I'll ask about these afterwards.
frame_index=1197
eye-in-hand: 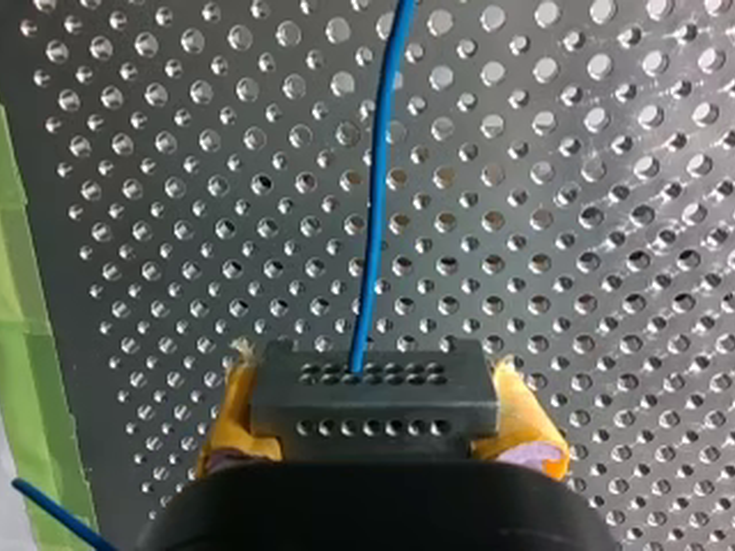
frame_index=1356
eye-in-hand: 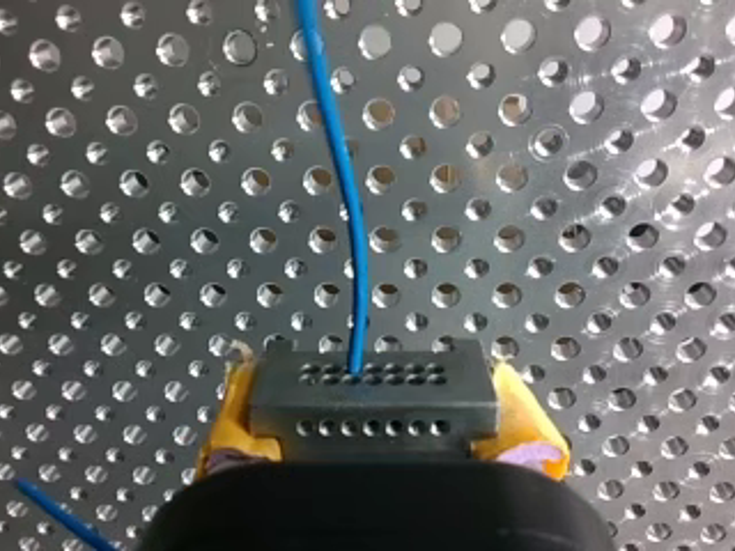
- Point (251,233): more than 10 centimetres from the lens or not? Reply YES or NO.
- YES
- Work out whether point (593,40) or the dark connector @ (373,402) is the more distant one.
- point (593,40)
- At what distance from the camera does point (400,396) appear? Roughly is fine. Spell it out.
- eleven centimetres
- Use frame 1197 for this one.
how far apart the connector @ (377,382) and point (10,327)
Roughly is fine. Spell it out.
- thirty centimetres
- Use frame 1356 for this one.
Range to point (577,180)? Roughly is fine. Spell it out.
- twenty-one centimetres
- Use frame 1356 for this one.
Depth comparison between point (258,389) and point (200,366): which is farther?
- point (200,366)
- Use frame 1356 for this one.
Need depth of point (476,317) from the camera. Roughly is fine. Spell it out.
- twenty-four centimetres
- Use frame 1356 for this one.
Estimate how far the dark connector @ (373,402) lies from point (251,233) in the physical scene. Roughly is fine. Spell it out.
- thirteen centimetres
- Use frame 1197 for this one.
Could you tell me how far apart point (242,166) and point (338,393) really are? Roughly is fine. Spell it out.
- twenty-one centimetres
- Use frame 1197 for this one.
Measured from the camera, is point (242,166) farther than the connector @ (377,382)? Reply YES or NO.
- YES
